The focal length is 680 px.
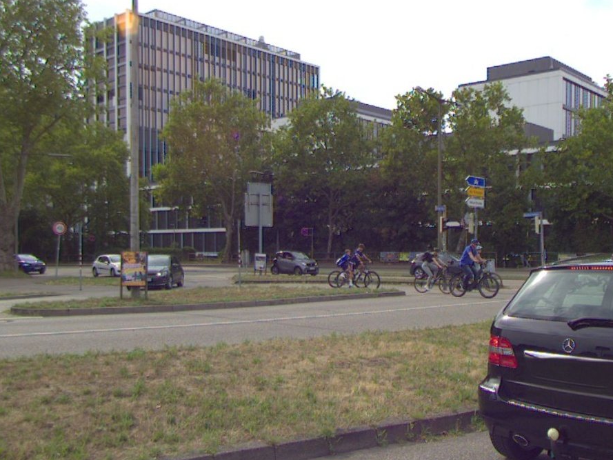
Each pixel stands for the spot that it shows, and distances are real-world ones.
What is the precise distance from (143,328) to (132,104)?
8538 millimetres

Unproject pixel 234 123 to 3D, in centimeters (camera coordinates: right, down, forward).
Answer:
(-706, -1014, 6844)

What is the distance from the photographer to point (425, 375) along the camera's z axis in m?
7.32

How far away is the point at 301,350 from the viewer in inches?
315

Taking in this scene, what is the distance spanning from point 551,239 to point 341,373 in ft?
141

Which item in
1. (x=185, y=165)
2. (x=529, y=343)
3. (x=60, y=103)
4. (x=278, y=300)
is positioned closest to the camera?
(x=529, y=343)

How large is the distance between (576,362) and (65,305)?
13.2 m

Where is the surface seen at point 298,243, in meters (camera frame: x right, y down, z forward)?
(-0.64, 1.15, 60.53)

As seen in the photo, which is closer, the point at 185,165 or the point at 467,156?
the point at 467,156

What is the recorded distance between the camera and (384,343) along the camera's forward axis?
348 inches

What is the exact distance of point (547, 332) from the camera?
4490 millimetres

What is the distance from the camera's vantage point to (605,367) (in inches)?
163

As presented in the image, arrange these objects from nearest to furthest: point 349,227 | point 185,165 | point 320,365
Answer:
point 320,365 → point 349,227 → point 185,165

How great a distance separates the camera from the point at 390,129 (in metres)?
50.2

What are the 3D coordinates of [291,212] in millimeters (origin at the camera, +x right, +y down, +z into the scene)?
(-1253, -1435, 60026)

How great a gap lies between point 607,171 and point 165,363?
44.4m

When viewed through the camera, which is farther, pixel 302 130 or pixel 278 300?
pixel 302 130

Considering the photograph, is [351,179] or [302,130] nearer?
[351,179]

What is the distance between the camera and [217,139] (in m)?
63.8

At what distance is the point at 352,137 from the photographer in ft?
189

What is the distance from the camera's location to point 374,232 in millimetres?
55423

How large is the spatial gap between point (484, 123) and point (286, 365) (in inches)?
1742

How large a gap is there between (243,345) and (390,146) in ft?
139
